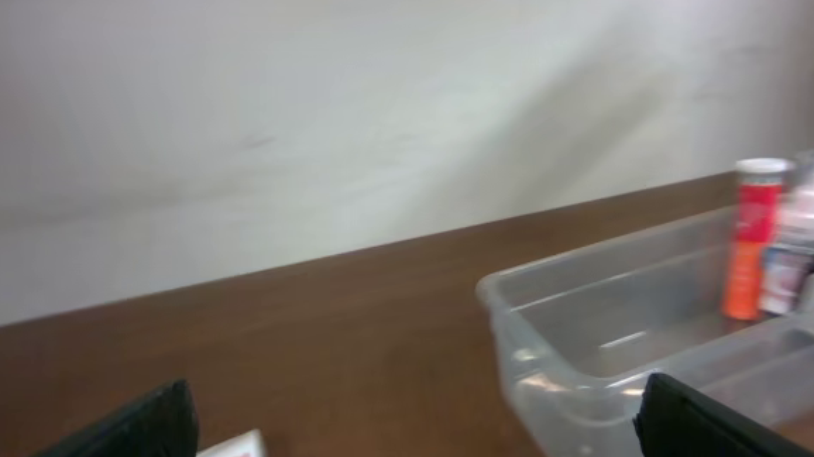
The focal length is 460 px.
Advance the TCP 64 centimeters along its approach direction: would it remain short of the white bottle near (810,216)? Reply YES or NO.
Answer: NO
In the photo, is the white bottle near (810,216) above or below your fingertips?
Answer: above
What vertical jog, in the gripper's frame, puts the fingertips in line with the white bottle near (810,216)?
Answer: down by 6.9 centimeters
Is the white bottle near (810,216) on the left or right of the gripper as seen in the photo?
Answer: right
